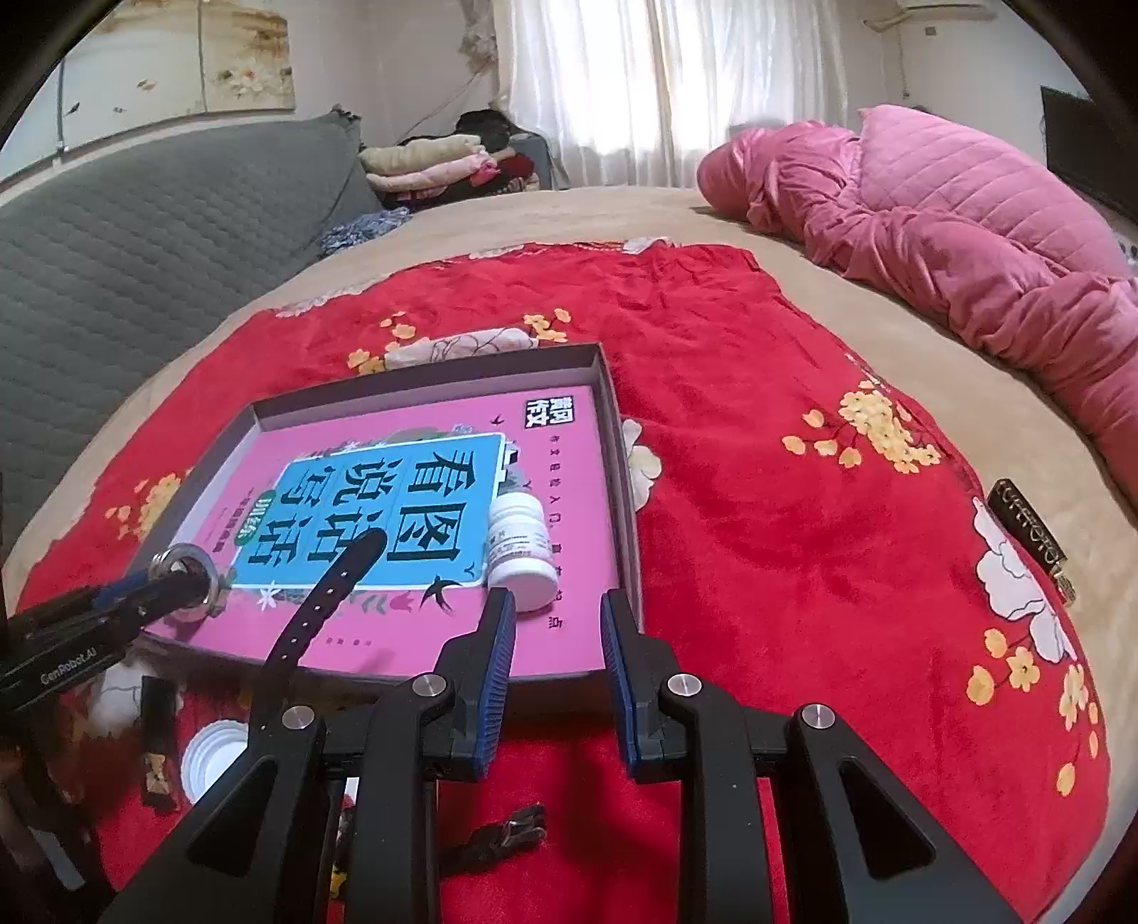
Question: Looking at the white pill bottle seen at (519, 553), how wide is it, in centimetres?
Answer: 2.5 cm

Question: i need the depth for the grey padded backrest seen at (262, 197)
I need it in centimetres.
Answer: 81.7 cm

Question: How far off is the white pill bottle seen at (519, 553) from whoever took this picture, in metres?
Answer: 0.163 m

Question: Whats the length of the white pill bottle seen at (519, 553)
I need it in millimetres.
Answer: 51 mm

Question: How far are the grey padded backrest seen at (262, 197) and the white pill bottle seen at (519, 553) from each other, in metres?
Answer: 1.348 m

